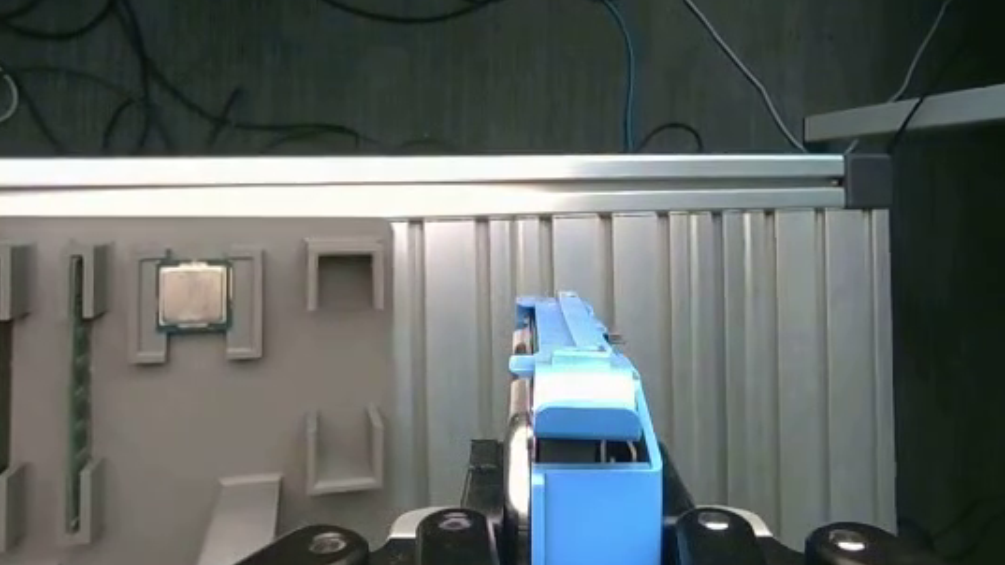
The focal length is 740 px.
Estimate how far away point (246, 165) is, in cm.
40.7
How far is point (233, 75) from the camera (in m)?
1.145
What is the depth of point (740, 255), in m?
0.485
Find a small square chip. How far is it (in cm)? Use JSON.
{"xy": [193, 289], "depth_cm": 38.0}
